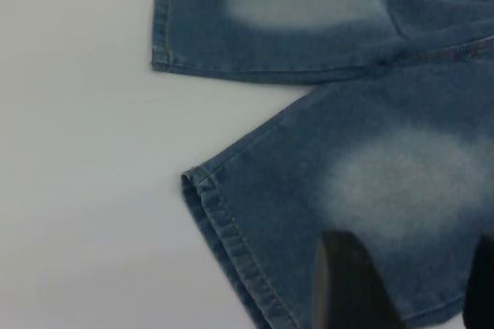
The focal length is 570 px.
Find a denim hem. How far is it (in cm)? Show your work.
Position in the image: (276, 324)
Edge pixels: (228, 278), (256, 262)
Apparent size = sqrt((256 - 228)^2 + (278 - 262)^2) = 32 px
Real size ≈ 2.6 cm
Distance from the camera = focal length * real size / apparent size = 570 * 2.6 / 32 = 46.3 cm
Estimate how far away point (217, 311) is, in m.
0.44
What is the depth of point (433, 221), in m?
0.47
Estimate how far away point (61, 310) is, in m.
0.45
